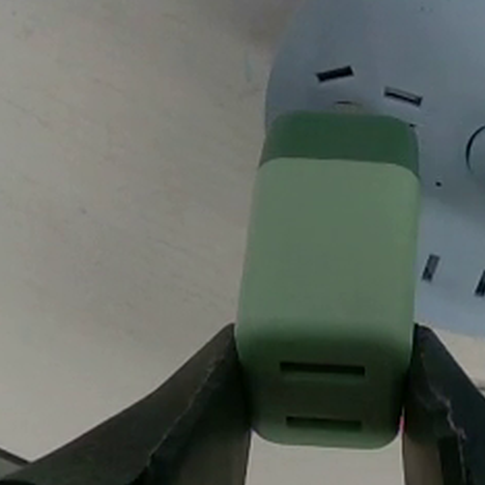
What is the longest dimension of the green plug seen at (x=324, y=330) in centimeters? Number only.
5.5
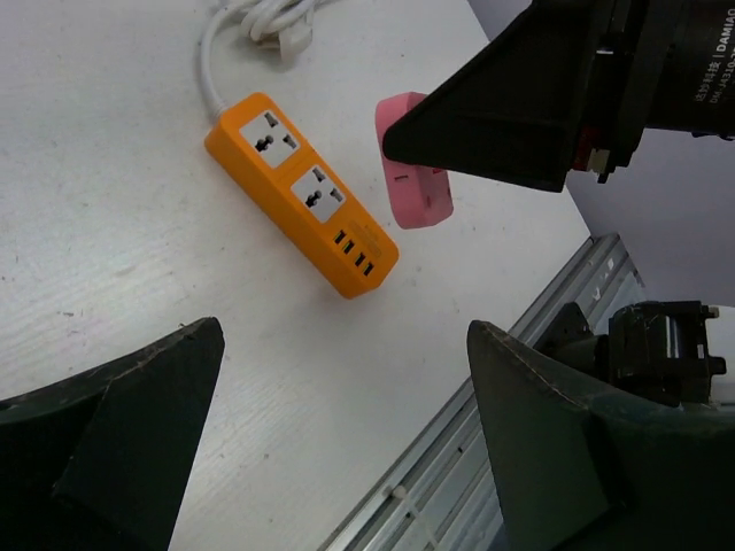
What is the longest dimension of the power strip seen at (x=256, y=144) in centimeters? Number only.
15.7
